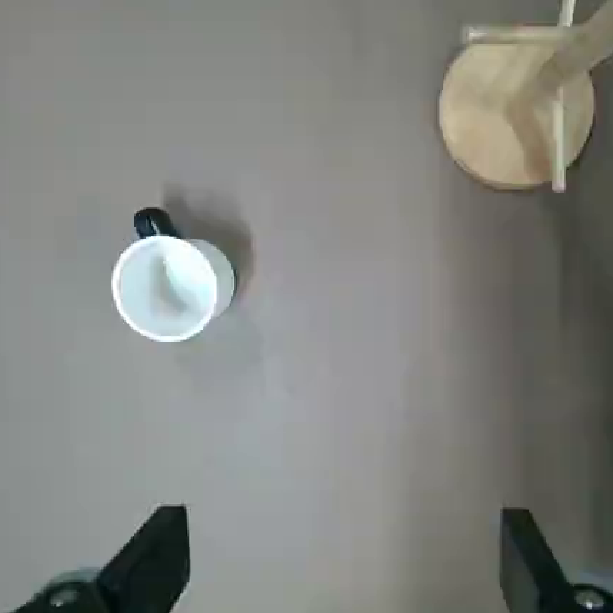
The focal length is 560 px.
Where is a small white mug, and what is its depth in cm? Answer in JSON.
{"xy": [172, 283], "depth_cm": 57.8}
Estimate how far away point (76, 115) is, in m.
0.547
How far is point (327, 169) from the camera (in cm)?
55.8
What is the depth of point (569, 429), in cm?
61.3
